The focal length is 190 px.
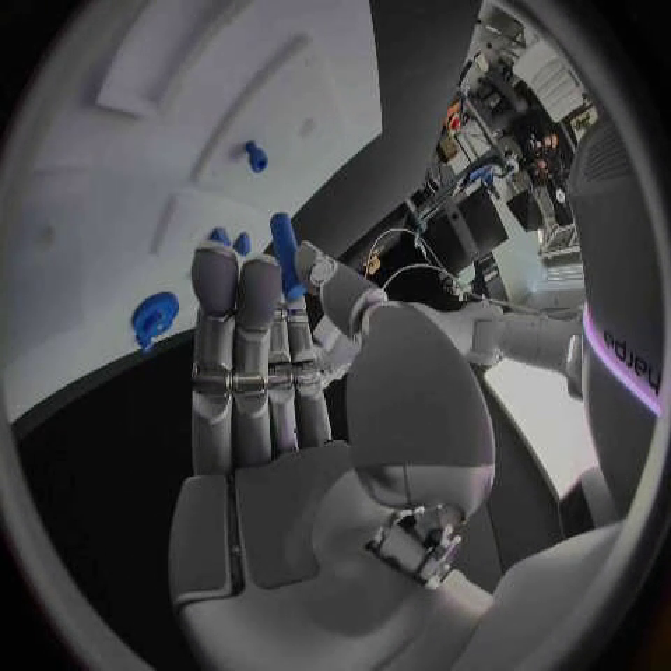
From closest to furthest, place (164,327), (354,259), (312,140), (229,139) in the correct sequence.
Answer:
(229,139) < (312,140) < (164,327) < (354,259)

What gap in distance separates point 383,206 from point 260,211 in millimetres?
407

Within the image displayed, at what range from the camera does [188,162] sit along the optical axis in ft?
0.28

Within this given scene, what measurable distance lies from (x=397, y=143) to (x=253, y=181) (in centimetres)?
23.3

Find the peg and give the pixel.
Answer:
(285, 252)

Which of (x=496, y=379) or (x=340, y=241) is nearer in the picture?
(x=340, y=241)

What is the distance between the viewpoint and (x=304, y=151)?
0.15m

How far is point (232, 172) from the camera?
119mm

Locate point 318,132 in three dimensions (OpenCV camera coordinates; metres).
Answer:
(-0.011, -0.149, 0.136)

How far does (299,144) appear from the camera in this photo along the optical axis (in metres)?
0.14

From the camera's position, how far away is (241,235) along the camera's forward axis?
19.0cm

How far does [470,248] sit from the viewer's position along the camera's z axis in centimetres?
89.9

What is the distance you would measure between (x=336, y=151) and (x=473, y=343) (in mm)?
405

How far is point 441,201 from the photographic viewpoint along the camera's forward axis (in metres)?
0.91

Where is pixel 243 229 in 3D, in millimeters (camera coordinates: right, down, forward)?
(-100, -98, 194)

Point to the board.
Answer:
(84, 210)

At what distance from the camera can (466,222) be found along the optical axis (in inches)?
34.14

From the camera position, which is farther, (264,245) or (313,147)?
(264,245)

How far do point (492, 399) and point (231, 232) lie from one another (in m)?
2.61
